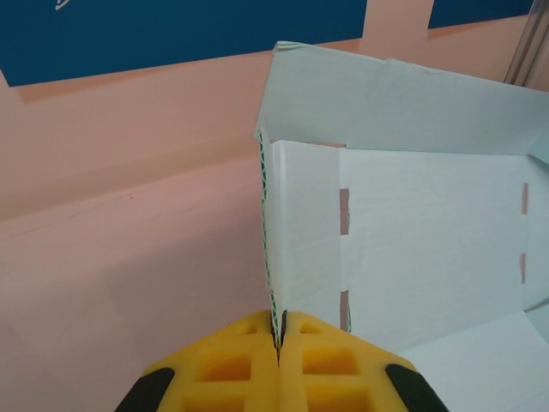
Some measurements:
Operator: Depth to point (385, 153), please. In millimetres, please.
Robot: 152
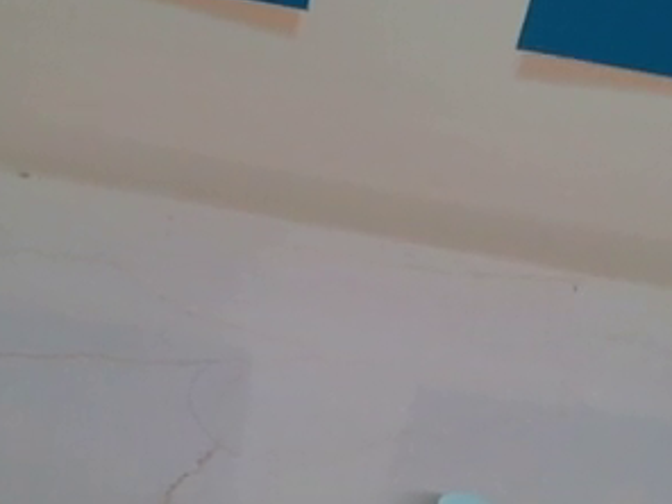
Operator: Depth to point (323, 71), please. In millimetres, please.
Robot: 552
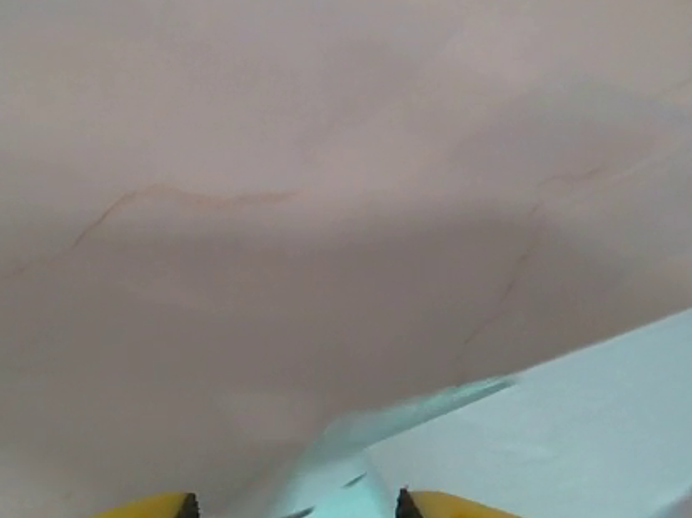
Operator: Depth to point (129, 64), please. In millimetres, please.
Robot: 253
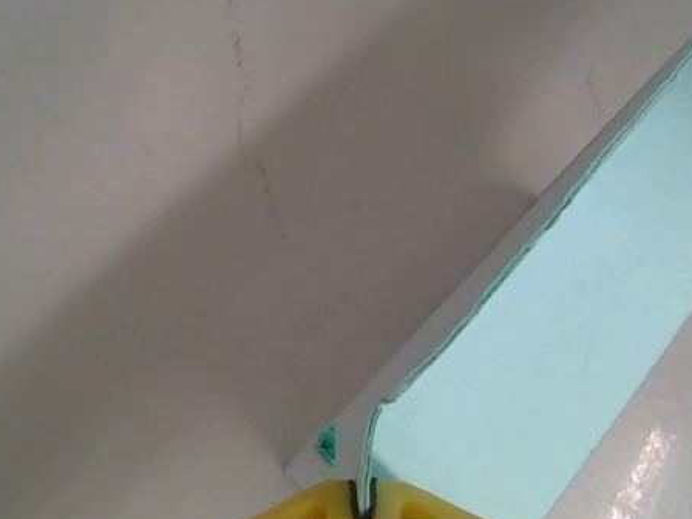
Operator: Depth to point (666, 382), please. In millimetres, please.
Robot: 238
